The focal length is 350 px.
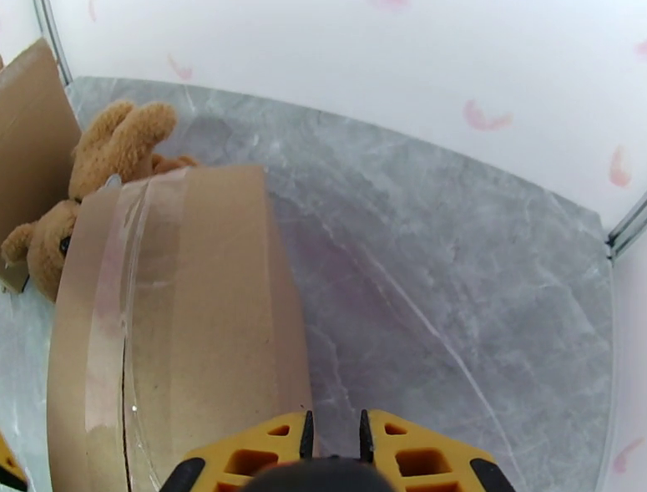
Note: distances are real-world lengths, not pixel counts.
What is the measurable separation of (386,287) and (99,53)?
69.9 cm

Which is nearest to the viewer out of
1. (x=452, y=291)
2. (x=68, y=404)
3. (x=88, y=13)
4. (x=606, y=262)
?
(x=68, y=404)

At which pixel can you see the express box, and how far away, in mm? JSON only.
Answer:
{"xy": [184, 311], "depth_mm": 143}

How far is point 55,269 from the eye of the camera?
0.23 m

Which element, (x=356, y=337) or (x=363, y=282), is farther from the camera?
(x=363, y=282)

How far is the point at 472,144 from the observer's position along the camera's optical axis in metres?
0.45

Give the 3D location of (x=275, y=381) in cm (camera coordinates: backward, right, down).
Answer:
(-13.1, -1.9, 5.3)

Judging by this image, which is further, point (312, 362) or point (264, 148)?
point (264, 148)

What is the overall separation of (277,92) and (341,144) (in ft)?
0.46

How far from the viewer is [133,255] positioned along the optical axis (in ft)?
0.51

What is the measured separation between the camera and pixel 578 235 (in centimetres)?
40.1

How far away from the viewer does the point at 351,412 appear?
0.921ft

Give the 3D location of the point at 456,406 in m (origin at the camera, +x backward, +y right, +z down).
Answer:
(-0.284, 0.121, 0.148)

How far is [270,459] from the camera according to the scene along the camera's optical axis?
68mm

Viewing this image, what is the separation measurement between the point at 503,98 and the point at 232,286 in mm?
399

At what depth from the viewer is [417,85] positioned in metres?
0.41

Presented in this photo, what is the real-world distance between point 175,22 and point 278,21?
18.5cm

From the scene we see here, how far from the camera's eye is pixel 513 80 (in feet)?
1.14
